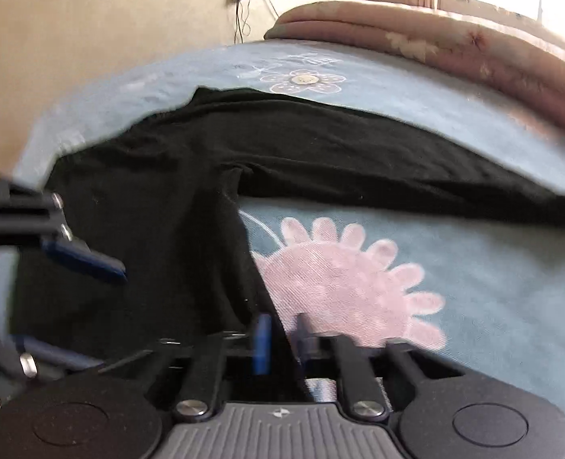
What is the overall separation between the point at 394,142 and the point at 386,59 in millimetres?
563

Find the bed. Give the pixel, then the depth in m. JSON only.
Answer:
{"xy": [491, 296], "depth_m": 0.165}

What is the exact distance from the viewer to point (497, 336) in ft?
0.470

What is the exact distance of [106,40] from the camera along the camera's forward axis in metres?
1.063

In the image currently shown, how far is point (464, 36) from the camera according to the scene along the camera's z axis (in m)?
0.570

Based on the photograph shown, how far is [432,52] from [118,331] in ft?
3.062

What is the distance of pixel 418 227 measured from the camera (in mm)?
218

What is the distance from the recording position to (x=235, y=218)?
0.201 metres

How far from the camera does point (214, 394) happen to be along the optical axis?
58mm

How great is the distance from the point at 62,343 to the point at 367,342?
0.179 metres

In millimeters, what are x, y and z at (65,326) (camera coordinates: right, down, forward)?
(-134, 58, 140)

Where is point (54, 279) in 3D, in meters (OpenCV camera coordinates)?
(-0.180, 0.036, 0.182)

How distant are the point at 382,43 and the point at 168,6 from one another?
1.151m

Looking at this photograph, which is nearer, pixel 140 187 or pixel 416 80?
pixel 140 187

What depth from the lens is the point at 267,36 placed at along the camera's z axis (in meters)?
1.156

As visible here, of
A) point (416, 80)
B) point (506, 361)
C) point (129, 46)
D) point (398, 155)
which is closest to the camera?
point (506, 361)

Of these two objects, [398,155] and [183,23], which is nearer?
[398,155]

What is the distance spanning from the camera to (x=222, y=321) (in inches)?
5.60
